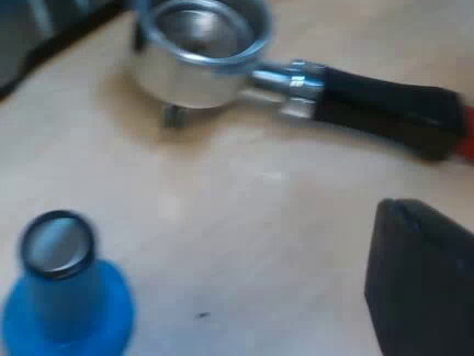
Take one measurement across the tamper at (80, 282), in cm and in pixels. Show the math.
True span ≈ 4.3 cm
Opposite edges: (15, 282), (126, 282)
Apparent span = 126 − 15 = 111 px
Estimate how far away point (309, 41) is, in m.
0.366
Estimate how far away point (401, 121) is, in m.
0.300
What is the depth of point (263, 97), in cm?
30.5
